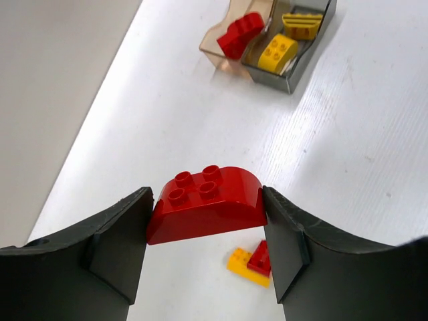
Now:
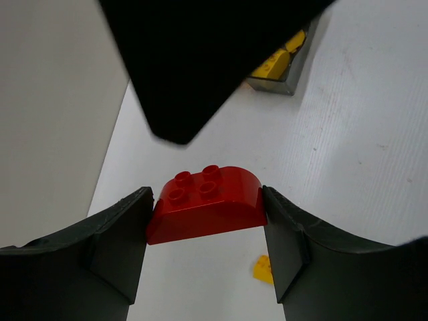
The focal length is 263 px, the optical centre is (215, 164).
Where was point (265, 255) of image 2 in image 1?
[241, 248]
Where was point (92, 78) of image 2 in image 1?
[80, 36]
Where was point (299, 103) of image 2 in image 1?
[297, 103]
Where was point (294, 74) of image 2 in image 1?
[297, 73]
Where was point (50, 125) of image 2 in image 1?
[26, 80]
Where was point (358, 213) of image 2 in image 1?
[337, 219]
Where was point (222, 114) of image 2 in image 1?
[216, 100]
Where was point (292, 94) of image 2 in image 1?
[291, 93]
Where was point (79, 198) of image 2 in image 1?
[48, 164]
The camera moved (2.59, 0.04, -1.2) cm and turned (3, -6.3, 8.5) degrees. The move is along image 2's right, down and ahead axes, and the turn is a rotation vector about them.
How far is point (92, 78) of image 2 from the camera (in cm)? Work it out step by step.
Match in image 1: (80, 36)
Lens distortion: small
With the camera's turn undone = (80, 36) rotated by (-3, 6.3, -8.5) degrees = (102, 76)
Disparity in x = 102 - 92 = 10 px
Pixels from centre = 102 - 215 = -113 px
Depth = (focal length * move right - pixels from centre * move ahead) / disparity = (263 * 2.59 - (-113) * (-1.2)) / 10 = (681.17 - 135.6) / 10 = 545.57 / 10 = 54.6 cm
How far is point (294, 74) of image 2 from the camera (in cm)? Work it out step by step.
Match in image 1: (297, 73)
Lens distortion: small
With the camera's turn undone = (297, 73) rotated by (-3, 6.3, -8.5) degrees = (314, 72)
Disparity in x = 314 - 294 = 20 px
Pixels from centre = 314 - 215 = 99 px
Depth = (focal length * move right - pixels from centre * move ahead) / disparity = (263 * 2.59 - 99 * (-1.2)) / 20 = (681.17 - (-118.8)) / 20 = 799.97 / 20 = 40.0 cm
